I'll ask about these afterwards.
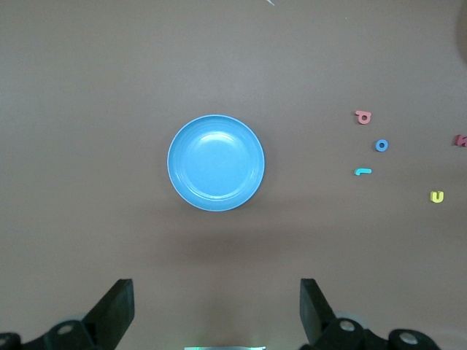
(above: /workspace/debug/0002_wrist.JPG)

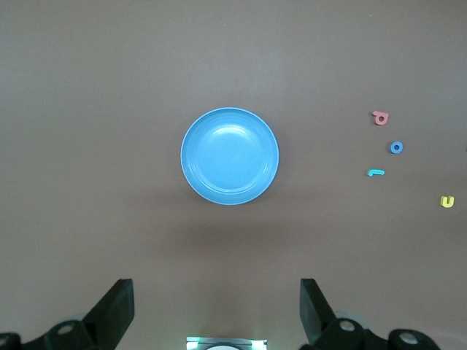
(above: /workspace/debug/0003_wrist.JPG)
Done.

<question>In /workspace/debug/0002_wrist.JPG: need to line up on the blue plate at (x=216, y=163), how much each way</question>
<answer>0.031m to the left, then 0.055m up</answer>
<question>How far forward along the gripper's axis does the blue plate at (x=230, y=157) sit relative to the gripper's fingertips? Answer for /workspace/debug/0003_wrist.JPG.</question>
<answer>0.431m</answer>
